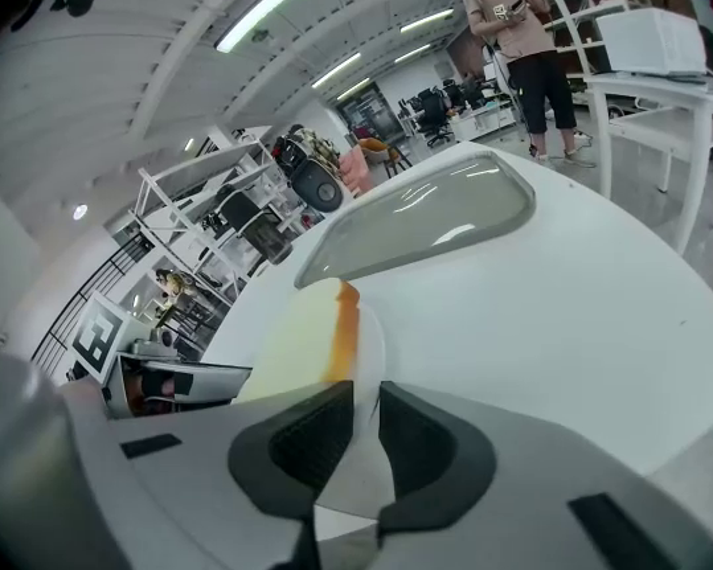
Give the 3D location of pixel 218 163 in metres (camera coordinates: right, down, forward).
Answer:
(-1.838, -1.593, 2.128)

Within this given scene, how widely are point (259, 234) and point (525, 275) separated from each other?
574mm

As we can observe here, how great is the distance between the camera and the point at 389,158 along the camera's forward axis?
223.7 centimetres

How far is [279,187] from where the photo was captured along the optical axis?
111.44 inches

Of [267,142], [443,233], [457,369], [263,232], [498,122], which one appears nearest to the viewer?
[457,369]

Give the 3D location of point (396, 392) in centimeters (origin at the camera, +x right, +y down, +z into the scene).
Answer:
(1.8, 5.1, 8.7)

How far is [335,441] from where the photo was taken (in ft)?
0.280

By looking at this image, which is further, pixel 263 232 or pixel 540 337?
pixel 263 232

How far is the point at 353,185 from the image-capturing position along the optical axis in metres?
2.029

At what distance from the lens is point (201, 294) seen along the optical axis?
3.876m

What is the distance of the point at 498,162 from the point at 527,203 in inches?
5.66

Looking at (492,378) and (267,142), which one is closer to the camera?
(492,378)

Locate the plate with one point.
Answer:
(371, 345)

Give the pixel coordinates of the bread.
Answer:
(298, 345)

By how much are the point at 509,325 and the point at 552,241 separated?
0.289 feet

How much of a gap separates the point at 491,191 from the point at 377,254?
0.555 feet

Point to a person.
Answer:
(509, 28)

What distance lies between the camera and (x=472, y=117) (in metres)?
2.231

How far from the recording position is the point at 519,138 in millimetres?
1776

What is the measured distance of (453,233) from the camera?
7.78 inches
